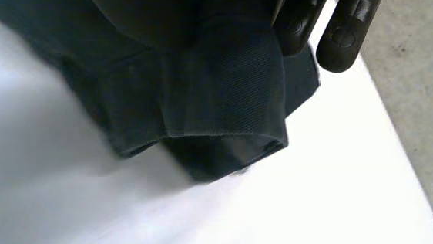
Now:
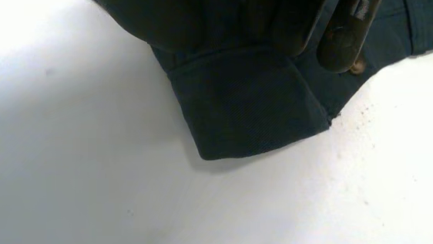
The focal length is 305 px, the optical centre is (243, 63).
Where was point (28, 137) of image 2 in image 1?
out of view
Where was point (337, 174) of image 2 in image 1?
out of view
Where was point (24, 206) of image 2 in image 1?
out of view
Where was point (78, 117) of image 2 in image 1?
out of view
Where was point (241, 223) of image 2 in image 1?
out of view
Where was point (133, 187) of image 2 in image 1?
out of view
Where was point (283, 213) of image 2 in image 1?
out of view
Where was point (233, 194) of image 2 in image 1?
out of view
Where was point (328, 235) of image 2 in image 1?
out of view
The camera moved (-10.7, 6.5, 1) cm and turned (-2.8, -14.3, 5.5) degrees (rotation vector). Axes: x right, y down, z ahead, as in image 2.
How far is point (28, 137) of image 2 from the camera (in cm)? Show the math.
In image 1: out of view, so can't triangulate
Depth by eye ≈ 13.6 cm
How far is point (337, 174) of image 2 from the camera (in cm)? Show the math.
In image 1: out of view, so can't triangulate
Depth by eye ≈ 17.3 cm
